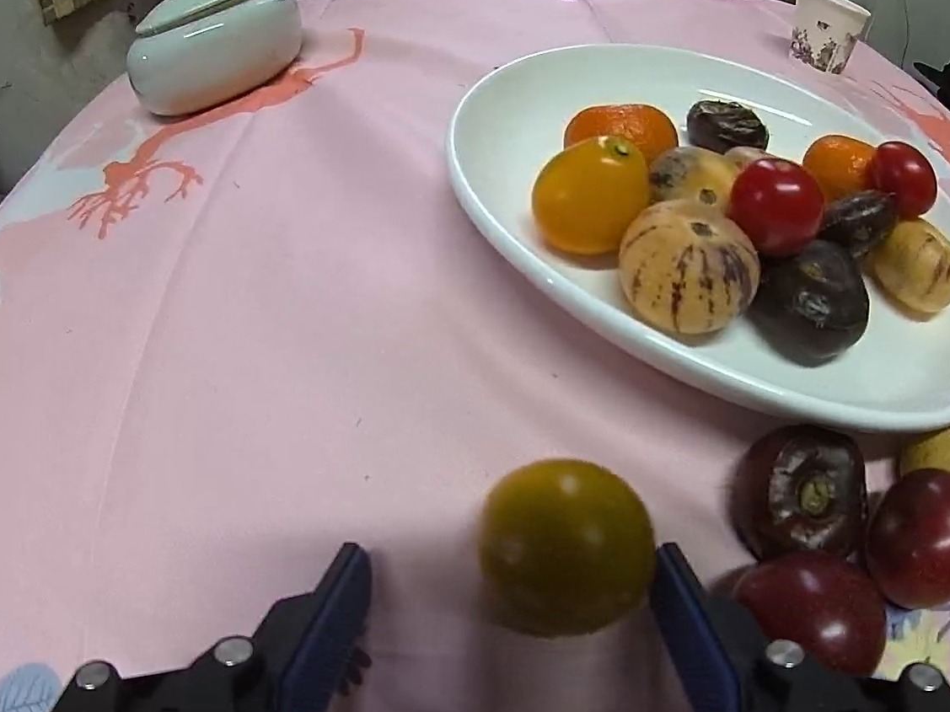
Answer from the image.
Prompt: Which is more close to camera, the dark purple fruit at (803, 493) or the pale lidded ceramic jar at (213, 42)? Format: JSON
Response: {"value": "dark purple fruit"}

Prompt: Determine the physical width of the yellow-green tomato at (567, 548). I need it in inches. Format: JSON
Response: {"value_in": 1.5}

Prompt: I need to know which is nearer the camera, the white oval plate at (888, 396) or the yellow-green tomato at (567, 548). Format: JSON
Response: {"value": "yellow-green tomato"}

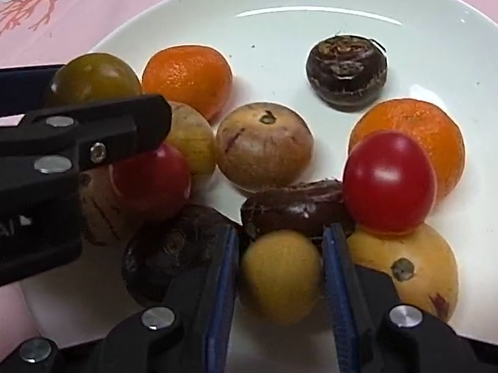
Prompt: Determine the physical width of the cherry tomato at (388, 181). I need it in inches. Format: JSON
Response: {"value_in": 1.1}

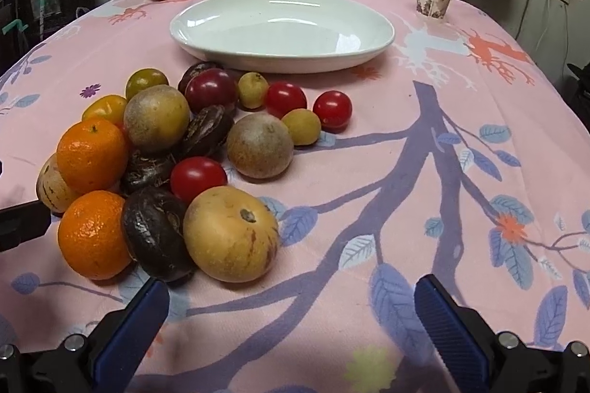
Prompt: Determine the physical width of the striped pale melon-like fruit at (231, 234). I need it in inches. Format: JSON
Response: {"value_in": 1.7}

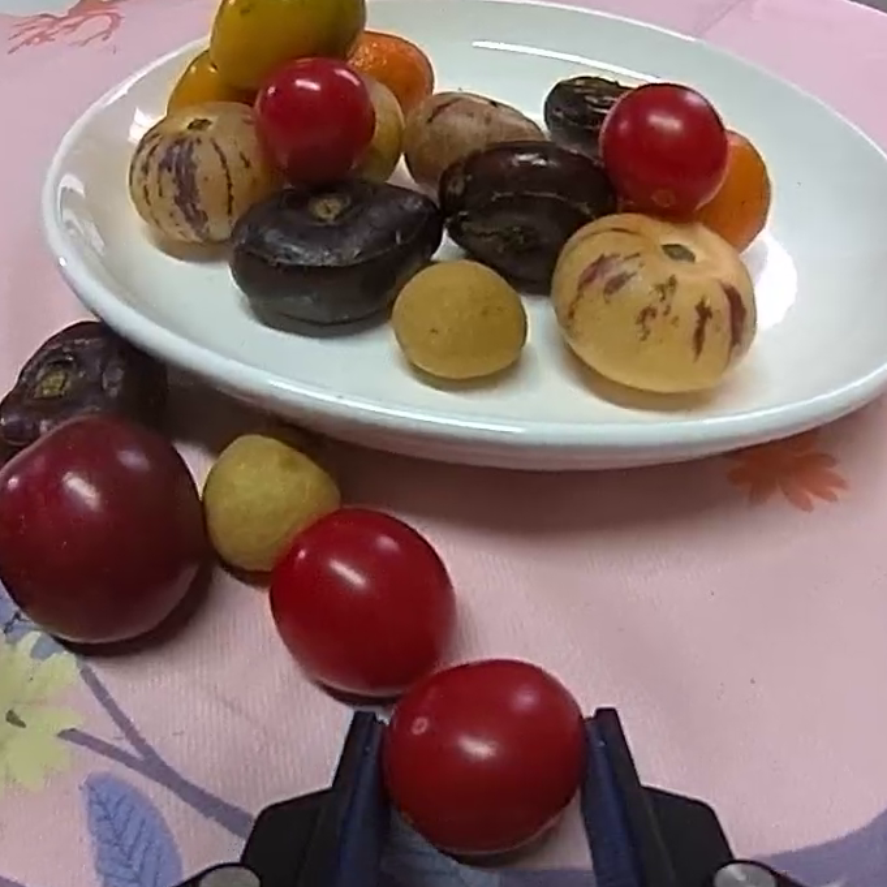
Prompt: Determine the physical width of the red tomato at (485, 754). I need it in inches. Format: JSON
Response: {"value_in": 1.1}

